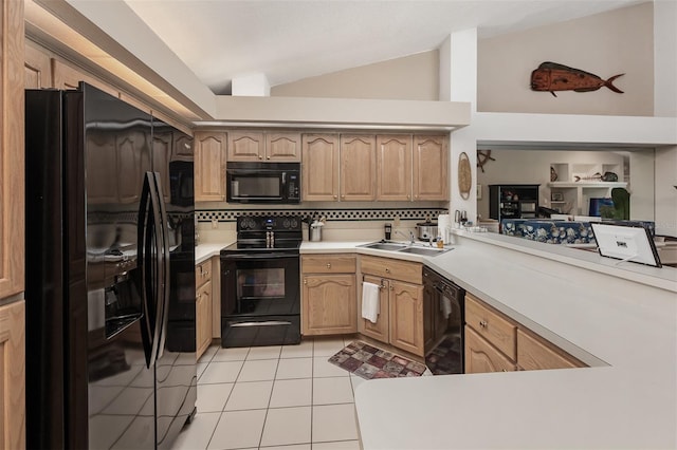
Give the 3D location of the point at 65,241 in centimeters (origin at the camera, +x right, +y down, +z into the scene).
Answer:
(-85, 5, 101)

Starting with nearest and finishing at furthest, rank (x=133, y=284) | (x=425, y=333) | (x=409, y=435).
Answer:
(x=409, y=435)
(x=133, y=284)
(x=425, y=333)

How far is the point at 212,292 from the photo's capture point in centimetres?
296

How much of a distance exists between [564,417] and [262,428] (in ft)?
5.77

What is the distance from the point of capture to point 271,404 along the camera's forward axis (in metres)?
2.18

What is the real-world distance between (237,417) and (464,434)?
185 cm

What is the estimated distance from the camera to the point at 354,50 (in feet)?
10.9

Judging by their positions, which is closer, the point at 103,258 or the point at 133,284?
the point at 103,258

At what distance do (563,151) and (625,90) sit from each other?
99cm

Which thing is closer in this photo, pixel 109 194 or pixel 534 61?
pixel 109 194

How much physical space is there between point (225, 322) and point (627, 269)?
9.32 ft

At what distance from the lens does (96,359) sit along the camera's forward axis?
1.10 metres

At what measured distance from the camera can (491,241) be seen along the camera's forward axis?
2.60 metres

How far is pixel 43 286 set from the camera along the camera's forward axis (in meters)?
1.00

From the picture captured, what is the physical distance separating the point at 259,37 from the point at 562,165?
4035 millimetres

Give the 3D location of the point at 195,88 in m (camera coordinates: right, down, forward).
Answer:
(-1.11, -1.06, 2.53)

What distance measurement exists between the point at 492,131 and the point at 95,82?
346 cm

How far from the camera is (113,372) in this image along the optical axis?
119 centimetres

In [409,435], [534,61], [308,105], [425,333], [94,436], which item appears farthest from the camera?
[534,61]

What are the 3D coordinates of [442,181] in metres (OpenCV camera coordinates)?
(1.11, -0.47, 3.47)

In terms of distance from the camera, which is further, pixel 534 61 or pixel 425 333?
pixel 534 61

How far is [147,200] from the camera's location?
141 cm

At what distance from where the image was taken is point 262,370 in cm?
262
